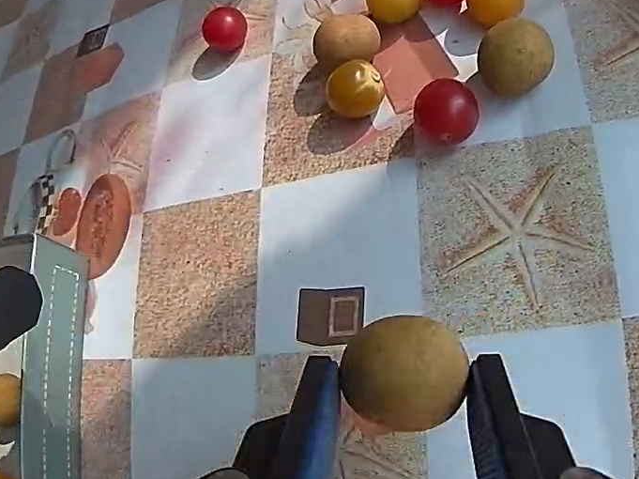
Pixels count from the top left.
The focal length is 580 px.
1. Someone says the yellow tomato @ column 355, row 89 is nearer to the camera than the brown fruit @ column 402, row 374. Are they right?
No
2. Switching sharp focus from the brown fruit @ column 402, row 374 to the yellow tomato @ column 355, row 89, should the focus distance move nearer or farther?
Farther
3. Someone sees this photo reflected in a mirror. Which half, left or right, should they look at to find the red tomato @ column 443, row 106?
Left
